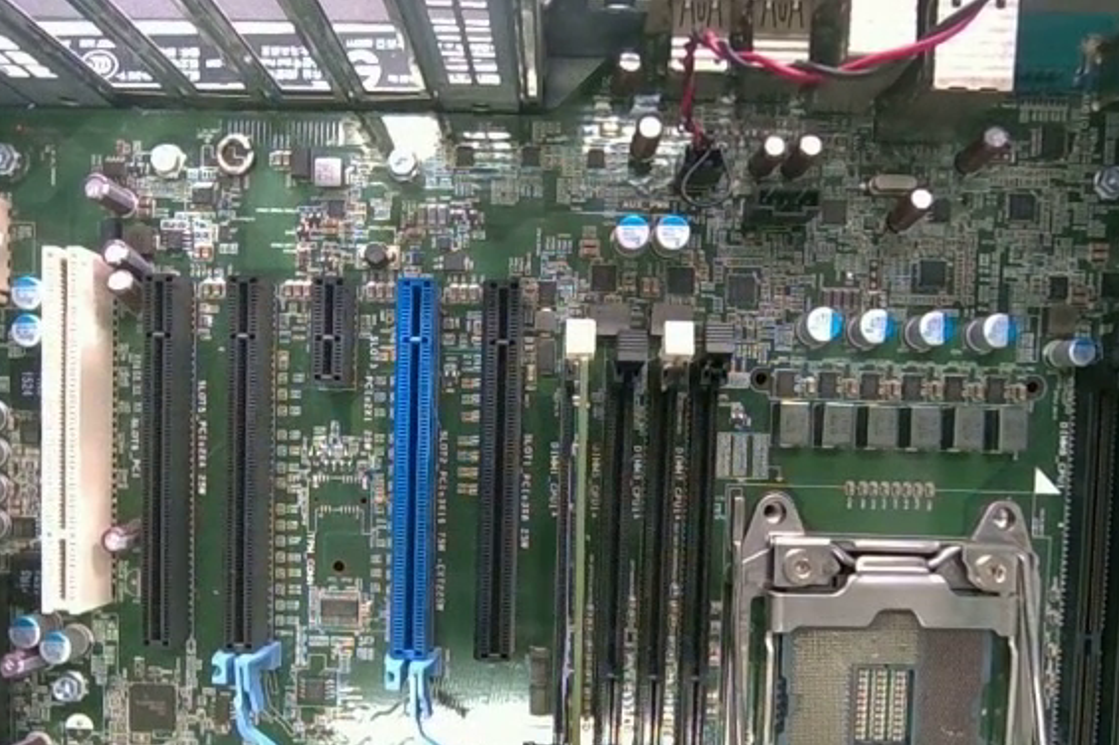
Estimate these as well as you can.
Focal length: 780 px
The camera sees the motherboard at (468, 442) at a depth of 194 mm.
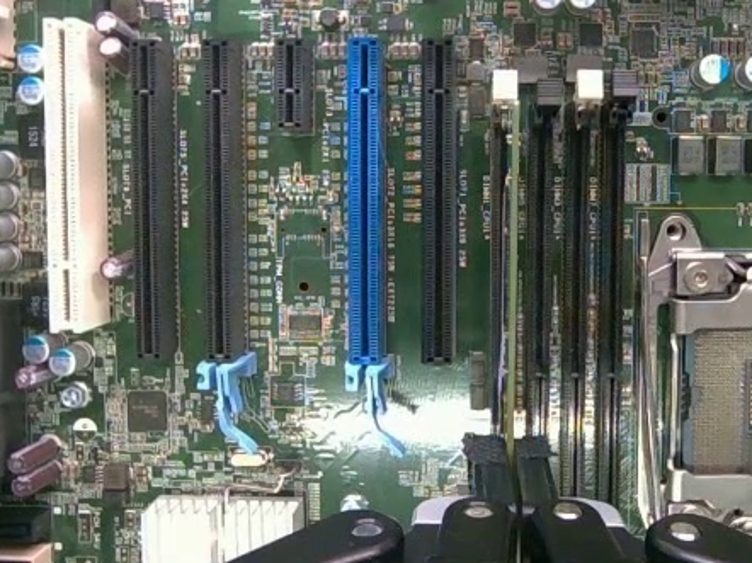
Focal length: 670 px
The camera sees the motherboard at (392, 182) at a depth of 194 mm.
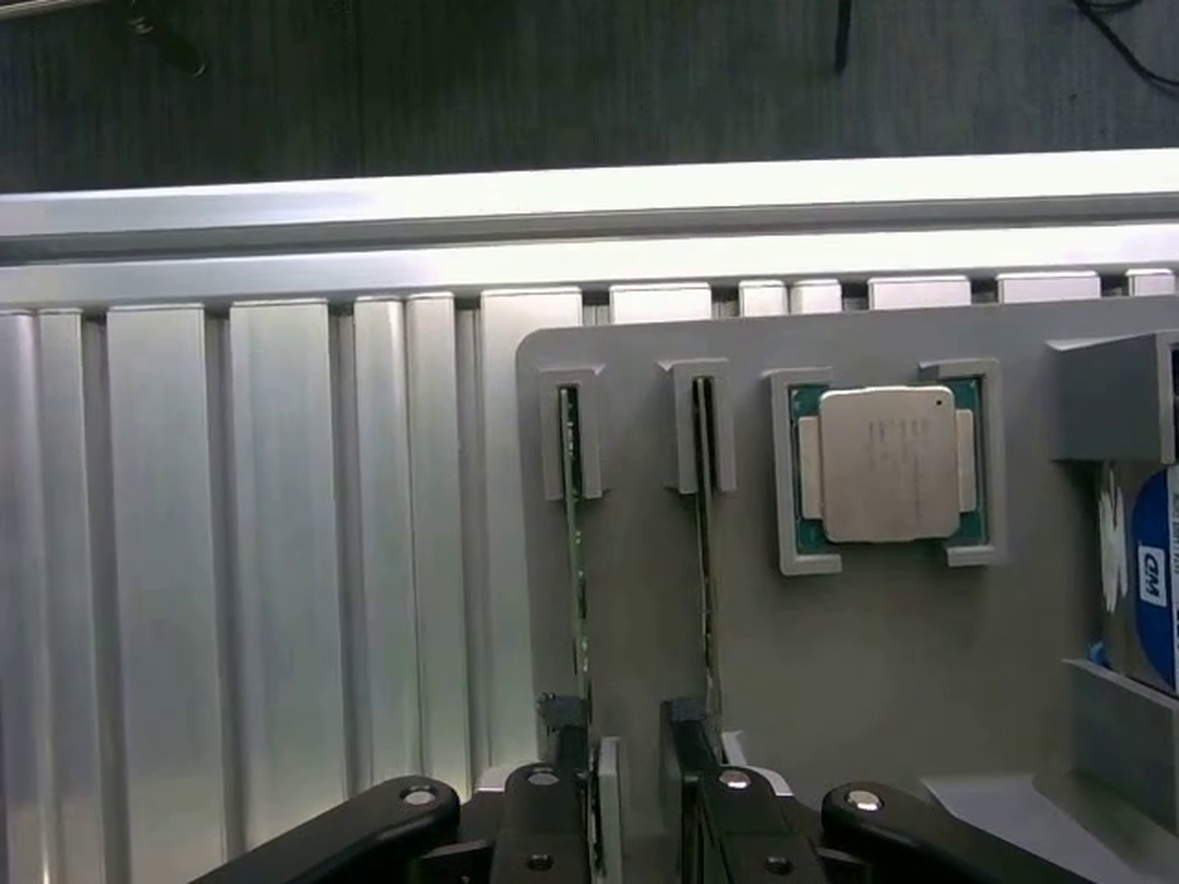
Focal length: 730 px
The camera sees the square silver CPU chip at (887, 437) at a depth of 201 mm.
